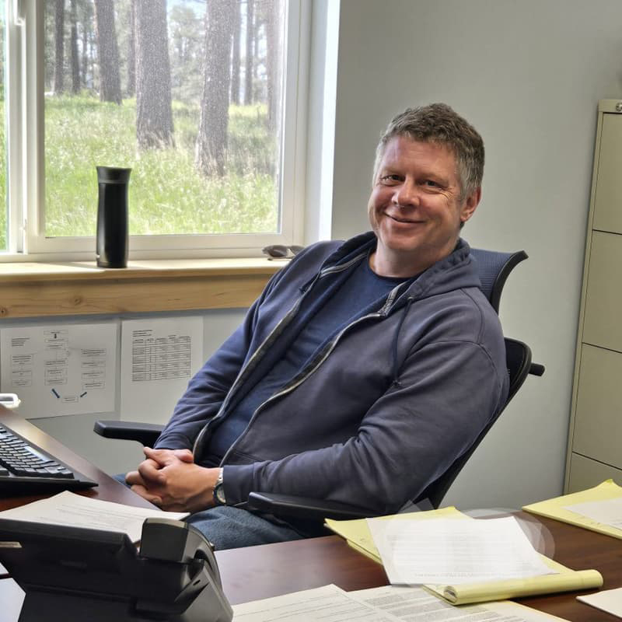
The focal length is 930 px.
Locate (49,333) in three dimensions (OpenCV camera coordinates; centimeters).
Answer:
(-71, 6, 252)

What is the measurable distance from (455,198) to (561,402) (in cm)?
173

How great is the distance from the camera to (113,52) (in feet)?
8.71

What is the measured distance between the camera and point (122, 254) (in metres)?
2.59

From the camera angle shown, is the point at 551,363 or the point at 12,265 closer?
the point at 12,265

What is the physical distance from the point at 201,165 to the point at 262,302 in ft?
2.72

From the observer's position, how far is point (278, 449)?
1.84 meters

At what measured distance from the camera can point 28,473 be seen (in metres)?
1.40

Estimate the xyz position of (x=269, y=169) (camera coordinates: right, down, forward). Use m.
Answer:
(-0.13, -0.45, 2.97)

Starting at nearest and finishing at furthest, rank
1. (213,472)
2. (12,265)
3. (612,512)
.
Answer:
(612,512) → (213,472) → (12,265)

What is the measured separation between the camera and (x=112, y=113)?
2688 millimetres

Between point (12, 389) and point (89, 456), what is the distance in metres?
0.30

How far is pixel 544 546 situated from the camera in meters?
1.29

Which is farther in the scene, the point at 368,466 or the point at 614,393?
the point at 614,393

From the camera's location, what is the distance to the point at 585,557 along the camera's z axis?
4.15 ft

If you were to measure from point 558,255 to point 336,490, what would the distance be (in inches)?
75.6

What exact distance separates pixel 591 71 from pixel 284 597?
8.82 feet

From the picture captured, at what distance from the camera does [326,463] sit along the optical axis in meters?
1.69

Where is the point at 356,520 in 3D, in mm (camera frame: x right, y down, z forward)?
(66, 306, 1360)

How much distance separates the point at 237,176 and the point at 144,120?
0.35m

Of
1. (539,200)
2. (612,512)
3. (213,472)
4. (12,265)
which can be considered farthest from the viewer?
(539,200)

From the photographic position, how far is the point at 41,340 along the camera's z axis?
8.24 ft
